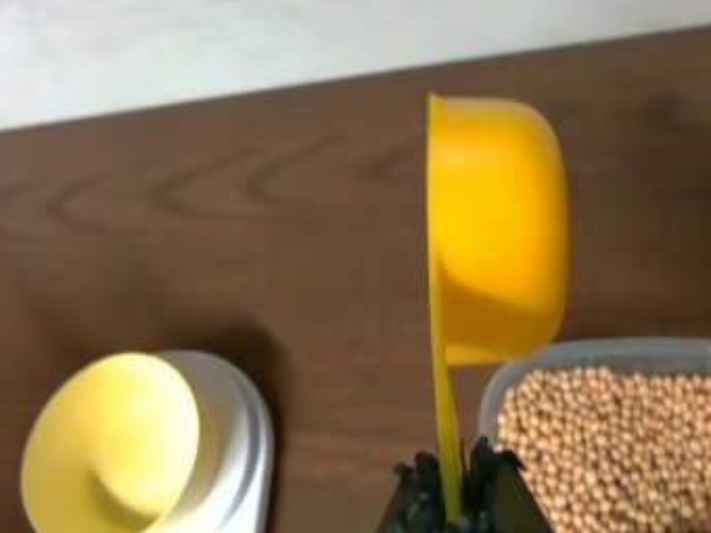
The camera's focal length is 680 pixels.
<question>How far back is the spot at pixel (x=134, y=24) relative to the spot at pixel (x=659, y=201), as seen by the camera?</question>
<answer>That's about 4.8 inches.</answer>
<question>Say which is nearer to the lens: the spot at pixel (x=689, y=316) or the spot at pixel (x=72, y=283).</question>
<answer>The spot at pixel (x=689, y=316), I think.</answer>
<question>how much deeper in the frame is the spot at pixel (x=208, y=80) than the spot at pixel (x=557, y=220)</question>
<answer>20.8 inches, approximately.</answer>
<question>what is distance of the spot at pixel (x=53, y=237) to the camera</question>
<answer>Depth: 25.3 inches.</answer>
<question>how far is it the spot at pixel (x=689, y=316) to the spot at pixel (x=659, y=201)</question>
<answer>Looks like 3.5 inches.</answer>
